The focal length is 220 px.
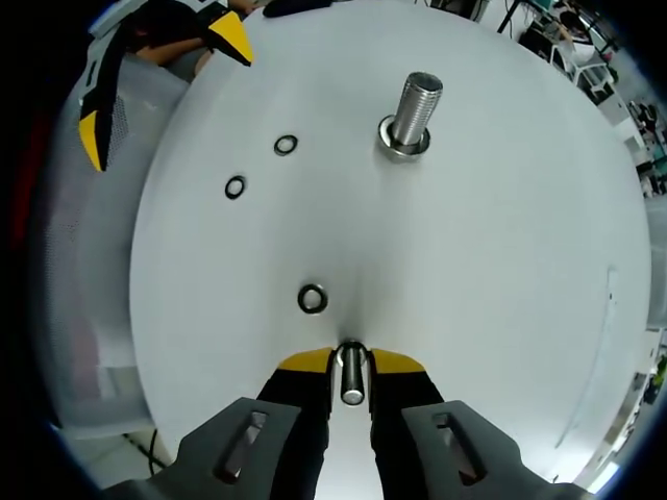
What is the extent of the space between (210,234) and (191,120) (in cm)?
13.6

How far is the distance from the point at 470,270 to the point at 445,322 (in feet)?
0.13

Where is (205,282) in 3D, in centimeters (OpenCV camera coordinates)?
(-9.8, 2.1, 13.9)

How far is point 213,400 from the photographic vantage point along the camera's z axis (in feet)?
0.43

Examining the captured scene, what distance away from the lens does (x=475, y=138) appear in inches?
5.57

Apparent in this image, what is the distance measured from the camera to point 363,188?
0.14 meters

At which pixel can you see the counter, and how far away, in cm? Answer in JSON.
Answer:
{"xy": [500, 261], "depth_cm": 13.1}

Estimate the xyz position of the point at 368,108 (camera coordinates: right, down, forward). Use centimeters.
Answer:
(2.2, -11.5, 14.7)

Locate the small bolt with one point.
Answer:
(353,380)

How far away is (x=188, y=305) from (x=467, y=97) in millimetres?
306

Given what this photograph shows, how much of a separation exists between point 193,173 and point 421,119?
0.580ft

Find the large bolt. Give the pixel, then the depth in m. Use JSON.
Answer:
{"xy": [412, 109], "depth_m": 0.095}

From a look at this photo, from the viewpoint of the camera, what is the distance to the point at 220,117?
154mm

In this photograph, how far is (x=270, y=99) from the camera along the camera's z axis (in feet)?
0.50

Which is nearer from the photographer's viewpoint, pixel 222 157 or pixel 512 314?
pixel 512 314

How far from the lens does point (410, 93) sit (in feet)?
0.28

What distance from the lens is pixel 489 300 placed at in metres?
0.13

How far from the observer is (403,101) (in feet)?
0.31
